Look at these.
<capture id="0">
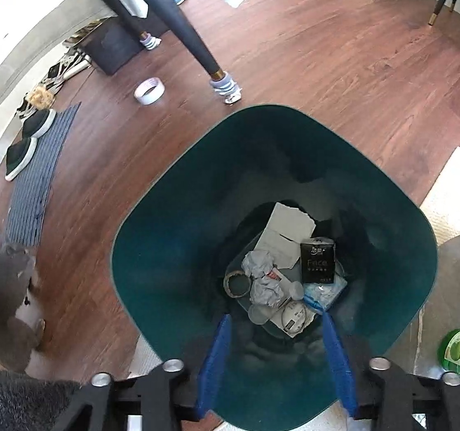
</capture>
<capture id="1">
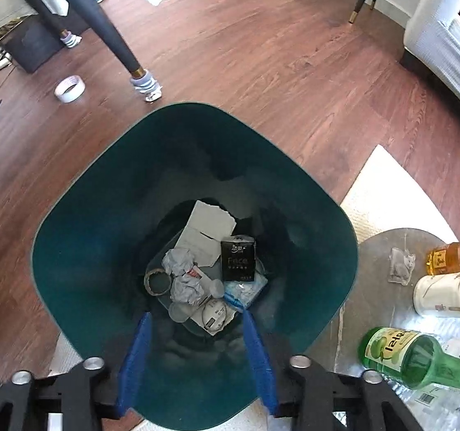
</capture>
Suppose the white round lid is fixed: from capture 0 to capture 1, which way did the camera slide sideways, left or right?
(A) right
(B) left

(A) right

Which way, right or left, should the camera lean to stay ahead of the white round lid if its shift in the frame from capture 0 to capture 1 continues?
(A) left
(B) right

(A) left

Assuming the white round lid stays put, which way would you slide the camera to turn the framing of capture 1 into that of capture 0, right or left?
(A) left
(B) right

(A) left

